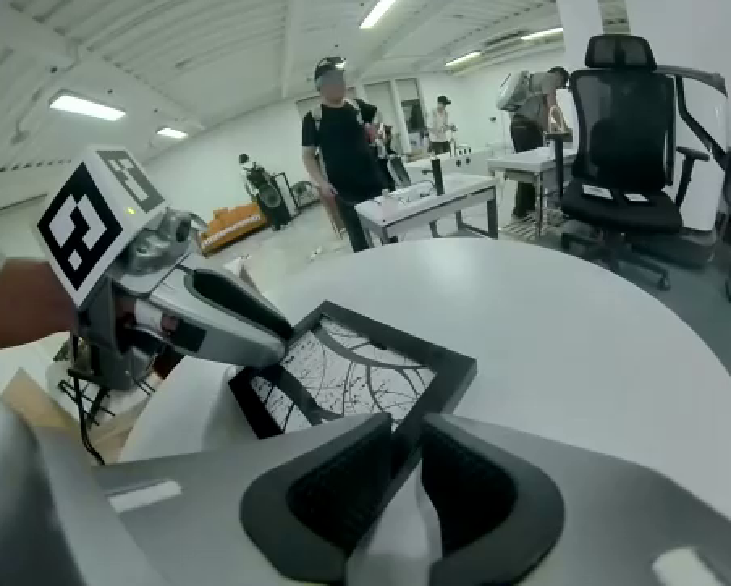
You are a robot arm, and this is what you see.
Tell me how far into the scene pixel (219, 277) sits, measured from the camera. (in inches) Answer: Around 7.6 in.
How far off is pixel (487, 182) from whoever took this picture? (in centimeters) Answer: 109.7 cm or so.
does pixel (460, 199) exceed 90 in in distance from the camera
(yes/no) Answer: no
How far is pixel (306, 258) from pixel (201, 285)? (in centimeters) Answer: Straight line: 327.5 cm.
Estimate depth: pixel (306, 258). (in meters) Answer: Maybe 3.353 m.
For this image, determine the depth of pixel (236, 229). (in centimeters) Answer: 549.7 cm, roughly.
